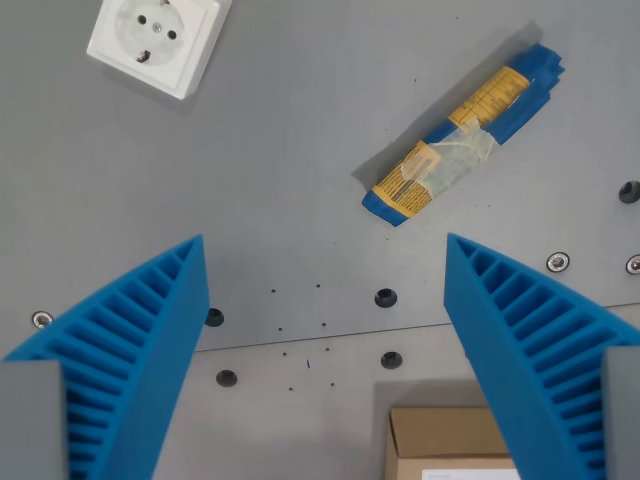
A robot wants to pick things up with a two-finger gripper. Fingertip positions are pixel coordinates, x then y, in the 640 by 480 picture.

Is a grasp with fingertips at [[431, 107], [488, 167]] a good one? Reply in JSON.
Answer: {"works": true}

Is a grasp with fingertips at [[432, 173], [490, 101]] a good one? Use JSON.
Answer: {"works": false, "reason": "too_narrow"}

